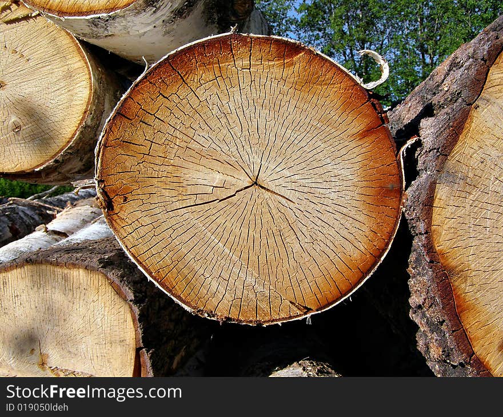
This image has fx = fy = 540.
> Is the birch log seen at (x=251, y=178) nearer than 200 mm to the camera or not?
no
> Is the spot at pixel (x=328, y=147) nearer than 800 mm to the camera or not?
yes
> Is the spot at pixel (x=291, y=111) nearer than 300 mm to the camera or not?
no
> Is the spot at pixel (x=430, y=219) nearer than 720 mm to the camera or not?
yes
> Is the spot at pixel (x=130, y=341) nearer than 200 mm to the camera or not?
no
> What is the Euclidean distance between the spot at pixel (x=328, y=147) and the birch log seen at (x=251, y=178)?
The distance is about 70 mm.
